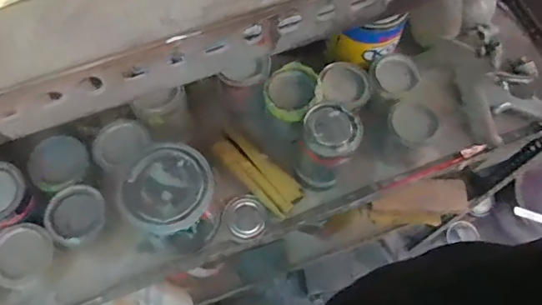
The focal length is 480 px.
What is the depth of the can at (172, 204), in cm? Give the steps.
Edges: (181, 143), (181, 252)
Actual size: about 13.0 cm
Apparent size = 252 - 143 = 109 px
Distance = focal length * actual size / apparent size = 480 * 13.0 / 109 = 57.2 cm
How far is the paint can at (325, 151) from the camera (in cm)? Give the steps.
Edges: (328, 102), (328, 188)
Actual size: about 11.2 cm
Apparent size = 188 - 102 = 86 px
Distance = focal length * actual size / apparent size = 480 * 11.2 / 86 = 62.5 cm
